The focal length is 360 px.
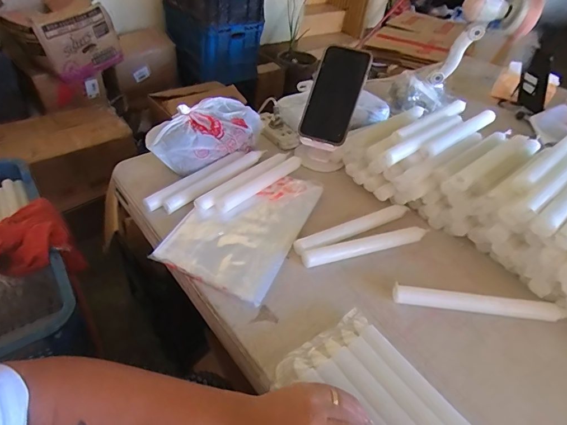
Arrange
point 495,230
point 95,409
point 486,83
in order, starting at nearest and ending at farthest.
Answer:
point 95,409, point 495,230, point 486,83

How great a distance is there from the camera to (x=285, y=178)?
625mm

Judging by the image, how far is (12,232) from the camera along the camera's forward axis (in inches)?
26.11

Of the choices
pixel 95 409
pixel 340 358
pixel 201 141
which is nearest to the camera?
pixel 95 409

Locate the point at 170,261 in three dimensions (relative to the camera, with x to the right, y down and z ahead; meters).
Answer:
(-0.147, 0.064, 0.459)

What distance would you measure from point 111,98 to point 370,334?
5.031 ft

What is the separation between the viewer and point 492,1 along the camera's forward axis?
0.754 metres

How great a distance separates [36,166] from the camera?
45.23 inches

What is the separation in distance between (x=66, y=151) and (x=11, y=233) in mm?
636

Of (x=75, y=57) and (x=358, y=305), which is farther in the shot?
(x=75, y=57)

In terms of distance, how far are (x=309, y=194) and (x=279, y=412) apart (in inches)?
14.03

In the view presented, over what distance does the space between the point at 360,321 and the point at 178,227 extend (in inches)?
10.64

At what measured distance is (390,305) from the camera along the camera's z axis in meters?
0.468

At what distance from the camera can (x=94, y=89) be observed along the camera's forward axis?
60.85 inches

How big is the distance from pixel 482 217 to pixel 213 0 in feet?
6.068

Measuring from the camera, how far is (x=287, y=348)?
403mm

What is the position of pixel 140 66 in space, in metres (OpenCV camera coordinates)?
(-0.764, -0.779, 1.872)

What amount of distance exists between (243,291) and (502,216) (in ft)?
1.081

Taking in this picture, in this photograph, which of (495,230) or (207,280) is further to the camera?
(495,230)

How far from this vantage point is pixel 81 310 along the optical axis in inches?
49.12

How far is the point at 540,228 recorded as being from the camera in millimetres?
423

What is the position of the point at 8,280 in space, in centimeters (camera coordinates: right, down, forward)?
(-54.3, 13.4, 66.6)

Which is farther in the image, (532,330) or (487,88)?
(487,88)
